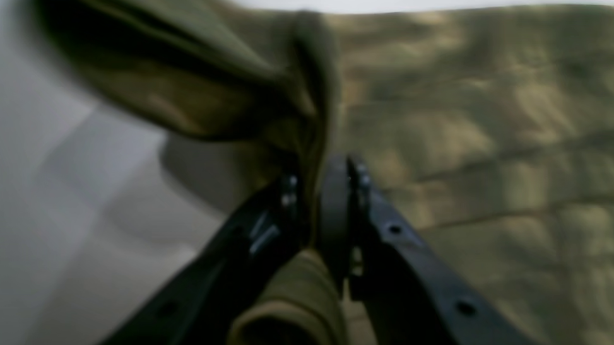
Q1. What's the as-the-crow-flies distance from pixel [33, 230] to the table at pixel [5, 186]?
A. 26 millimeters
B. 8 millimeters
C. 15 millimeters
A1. A. 26 millimeters

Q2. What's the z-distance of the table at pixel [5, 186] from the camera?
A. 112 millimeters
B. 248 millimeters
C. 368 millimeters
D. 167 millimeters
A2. D. 167 millimeters

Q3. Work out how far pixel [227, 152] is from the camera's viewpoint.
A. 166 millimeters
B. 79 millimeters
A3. A. 166 millimeters

